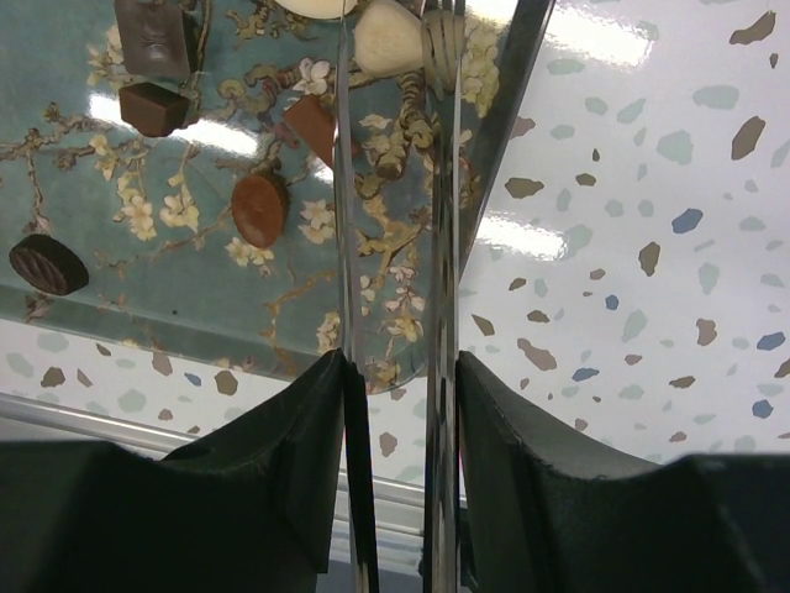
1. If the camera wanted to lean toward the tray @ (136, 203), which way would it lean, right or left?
left
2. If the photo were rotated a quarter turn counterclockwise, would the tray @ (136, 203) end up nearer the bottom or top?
bottom
